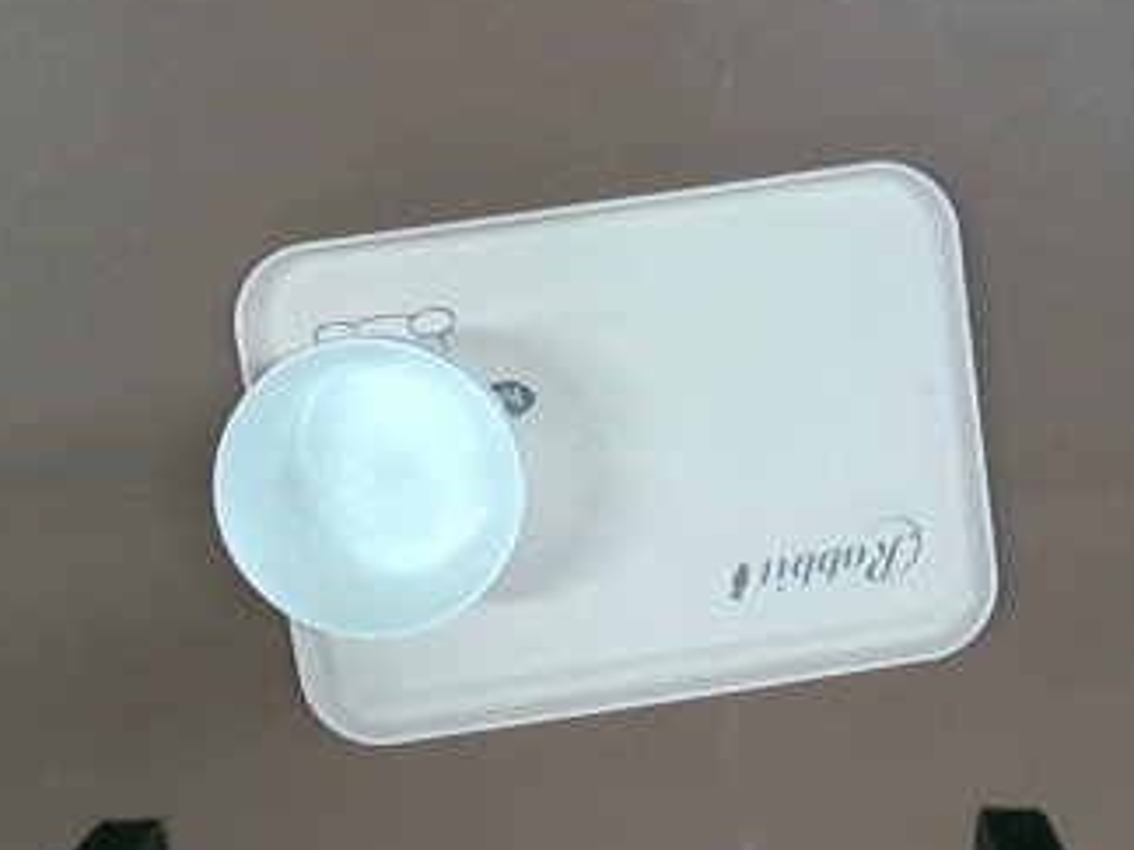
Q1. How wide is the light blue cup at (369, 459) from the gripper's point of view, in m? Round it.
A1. 0.12

